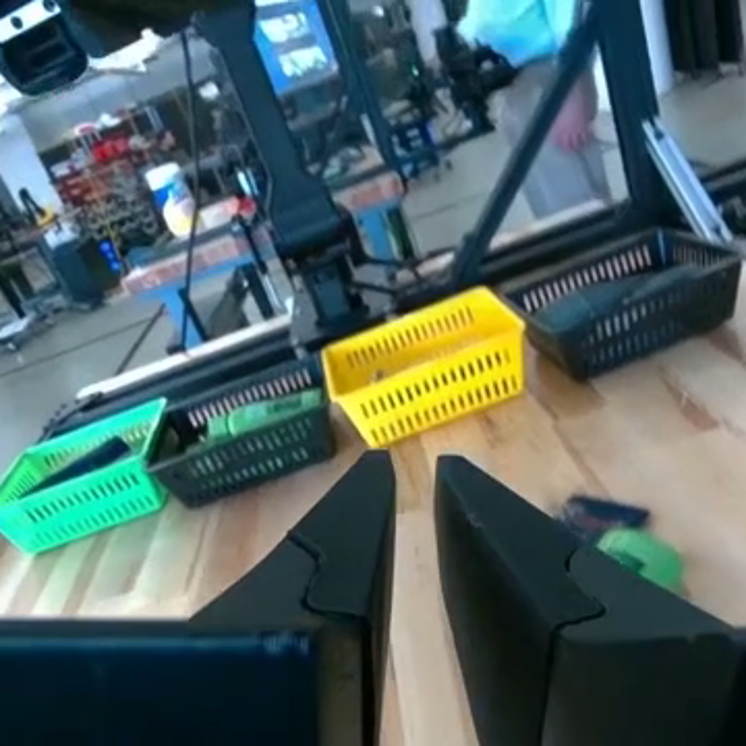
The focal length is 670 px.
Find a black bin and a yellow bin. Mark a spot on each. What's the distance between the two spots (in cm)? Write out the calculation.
Black bin: at (678, 309), depth ≈ 48.8 cm
Yellow bin: at (467, 355), depth ≈ 49.2 cm
Difference across the image ≈ 15.8 cm
Depth difference = 49.2 - 48.8 = 0.4 cm
Distance = √(difference across the image² + depth difference²) = √(15.8² + 0.4²) = 15.8 cm
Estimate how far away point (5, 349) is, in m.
5.41
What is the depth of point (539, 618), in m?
0.06
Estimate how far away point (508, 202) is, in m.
0.71
